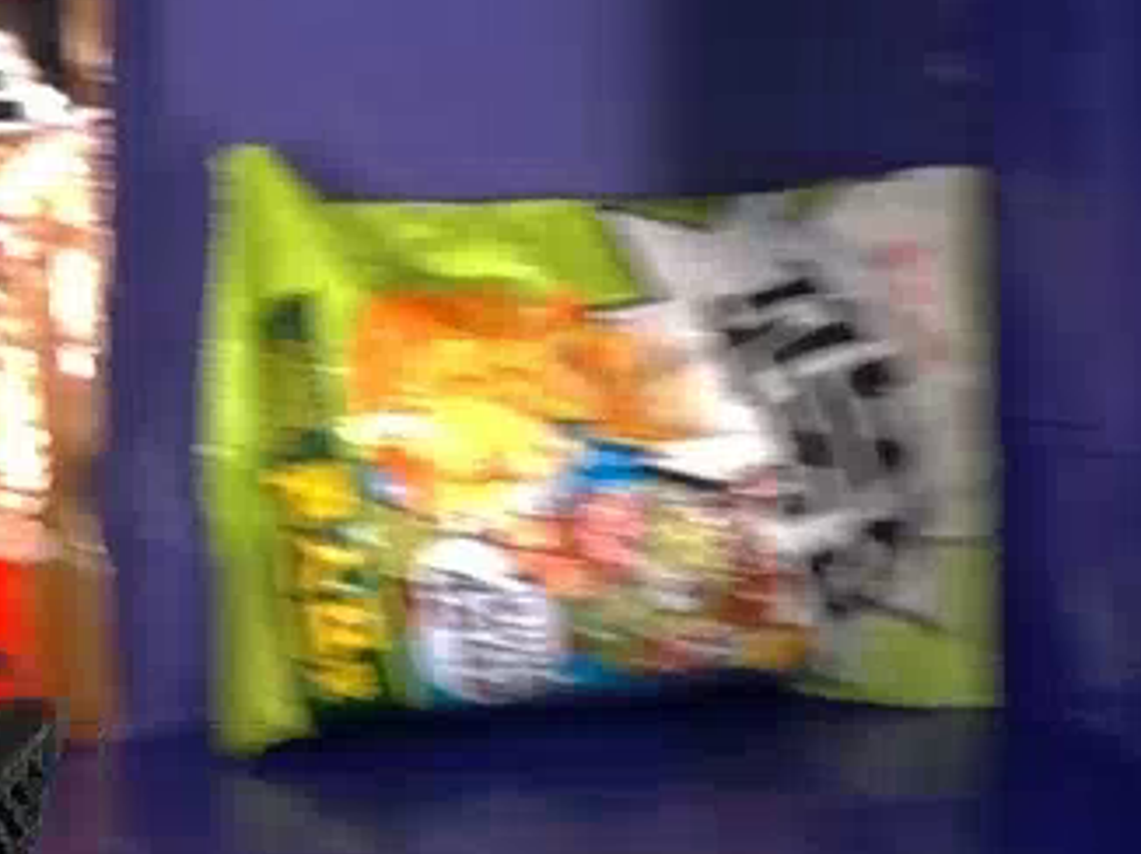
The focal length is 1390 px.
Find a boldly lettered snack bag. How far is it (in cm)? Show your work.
Location: (537, 453)
Edges: (200, 450), (988, 434)
Span in pixels = sqrt((988 - 200)^2 + (450 - 434)^2) = 788 px
Physical span ≈ 23.1 cm
Depth = focal length * physical span / span in pixels = 1390 * 23.1 / 788 = 40.7 cm
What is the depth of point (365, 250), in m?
0.386
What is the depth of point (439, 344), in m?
0.374
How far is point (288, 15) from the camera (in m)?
0.413
